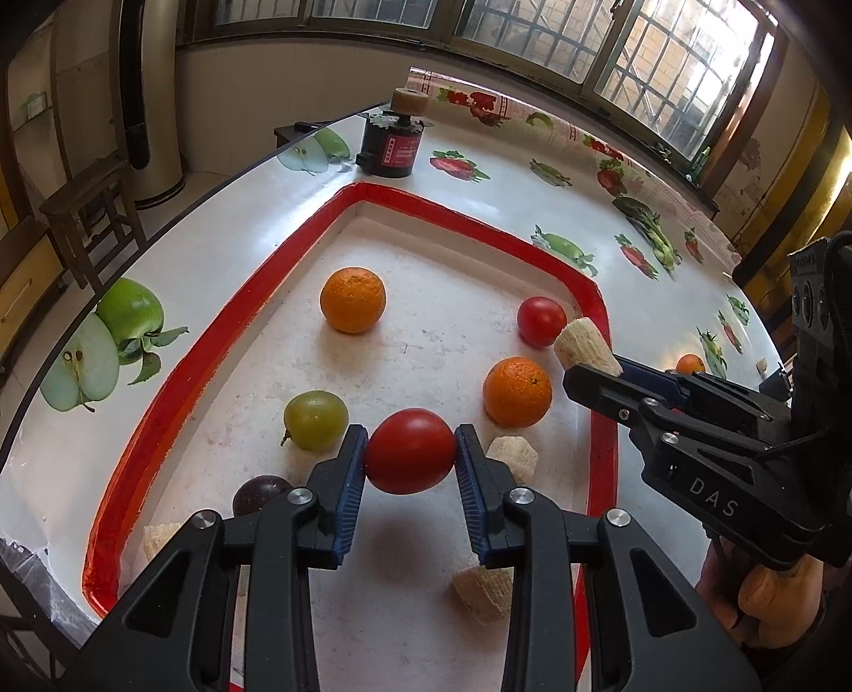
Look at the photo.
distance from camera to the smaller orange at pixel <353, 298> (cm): 16.0
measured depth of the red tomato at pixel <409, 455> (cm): 10.4
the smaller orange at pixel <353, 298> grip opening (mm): 33
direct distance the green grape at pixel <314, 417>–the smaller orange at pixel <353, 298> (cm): 6.3
